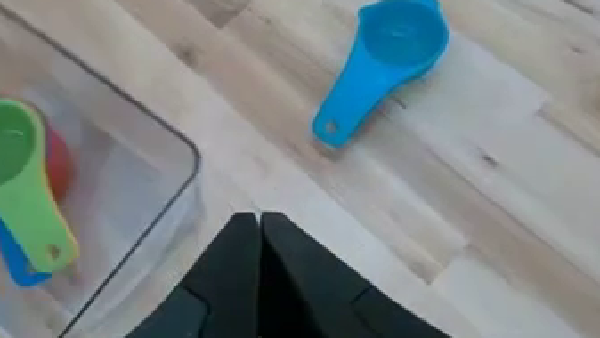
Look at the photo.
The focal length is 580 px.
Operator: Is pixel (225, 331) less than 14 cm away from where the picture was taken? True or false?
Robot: true
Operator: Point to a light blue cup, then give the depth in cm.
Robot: (387, 57), 45.7 cm
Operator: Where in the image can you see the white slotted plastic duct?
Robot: No white slotted plastic duct in view, so I can't say.
